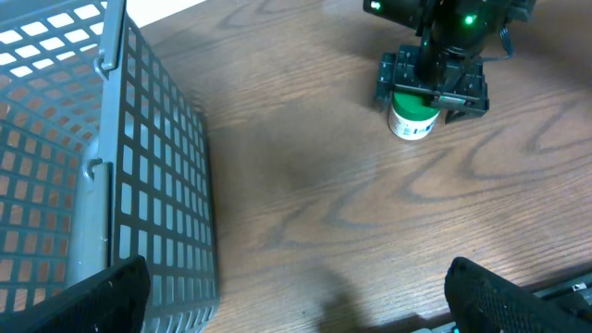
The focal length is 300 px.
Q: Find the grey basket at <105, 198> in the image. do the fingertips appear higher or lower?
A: lower
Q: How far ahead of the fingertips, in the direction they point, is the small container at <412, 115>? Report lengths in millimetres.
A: 301 mm
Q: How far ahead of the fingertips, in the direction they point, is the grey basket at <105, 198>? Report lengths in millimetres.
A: 98 mm
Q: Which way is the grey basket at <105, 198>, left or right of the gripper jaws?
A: left
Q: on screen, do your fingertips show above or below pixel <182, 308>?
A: above
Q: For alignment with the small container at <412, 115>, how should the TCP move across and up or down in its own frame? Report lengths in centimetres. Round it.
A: 14 cm right, 4 cm down
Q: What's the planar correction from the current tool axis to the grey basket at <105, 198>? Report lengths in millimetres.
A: 127 mm left, 34 mm down
